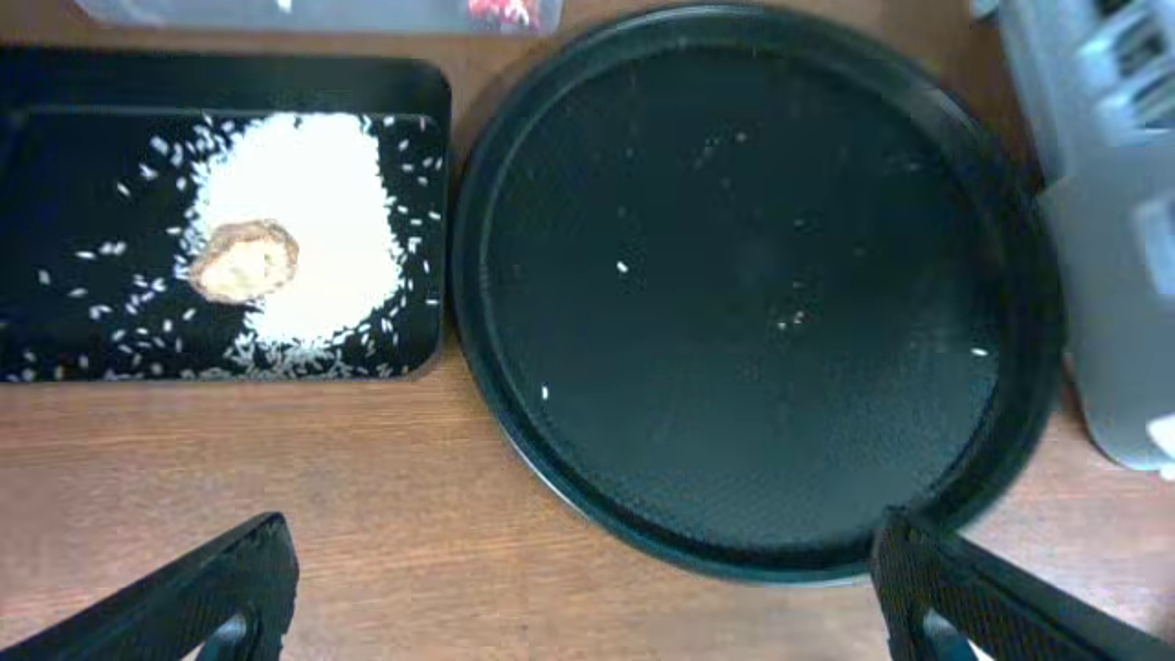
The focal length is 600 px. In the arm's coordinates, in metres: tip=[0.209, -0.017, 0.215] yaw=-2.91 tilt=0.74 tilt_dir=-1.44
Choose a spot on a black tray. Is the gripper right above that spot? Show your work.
Black tray: at (87, 101)
Spot straight below the gripper: (548, 514)
Error right in the image ≈ -0.278 m
Error up in the image ≈ 0.230 m
Image right, in the arm's axes = (cos(yaw), sin(yaw)) = (cos(-2.91), sin(-2.91)) = (-0.973, -0.230)
Image up, in the arm's axes = (-sin(yaw), cos(yaw)) = (0.230, -0.973)
Move = error right × image right + error up × image up = -0.278 × (-0.973, -0.230) + 0.230 × (0.230, -0.973) = (0.323, -0.160) m
Goal = tip + move = (0.209, -0.017) + (0.323, -0.160) = (0.532, -0.177) m
Distance to move = √(0.323² + (-0.160)²) = 0.360 m
Lined up (within 0.02 m)? 0.360 ≥ 0.02, so no
